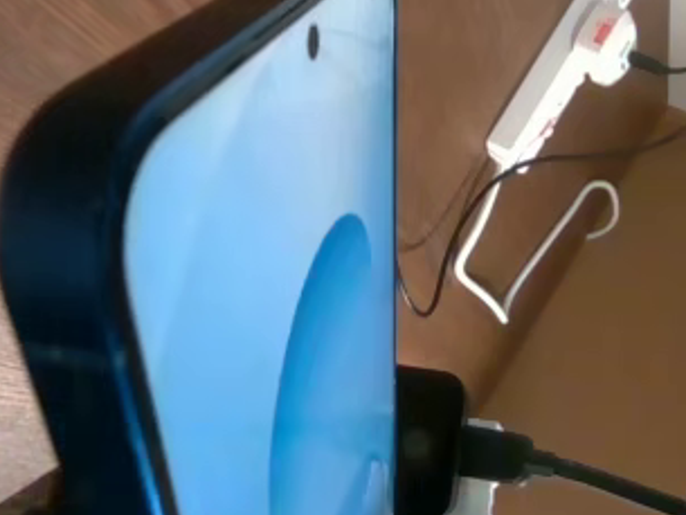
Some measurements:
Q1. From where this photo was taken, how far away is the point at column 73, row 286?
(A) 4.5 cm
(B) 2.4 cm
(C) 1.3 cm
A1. (A)

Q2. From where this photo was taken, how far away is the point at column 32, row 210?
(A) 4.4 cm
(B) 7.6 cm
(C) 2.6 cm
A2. (A)

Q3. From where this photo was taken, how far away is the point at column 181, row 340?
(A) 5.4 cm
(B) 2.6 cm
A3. (A)

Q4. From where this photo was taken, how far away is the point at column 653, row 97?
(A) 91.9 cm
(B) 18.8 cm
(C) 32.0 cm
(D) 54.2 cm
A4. (A)

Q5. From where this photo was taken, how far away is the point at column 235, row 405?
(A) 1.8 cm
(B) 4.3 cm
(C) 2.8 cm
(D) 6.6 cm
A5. (D)

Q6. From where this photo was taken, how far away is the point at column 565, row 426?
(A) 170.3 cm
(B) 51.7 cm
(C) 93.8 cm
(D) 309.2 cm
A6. (C)

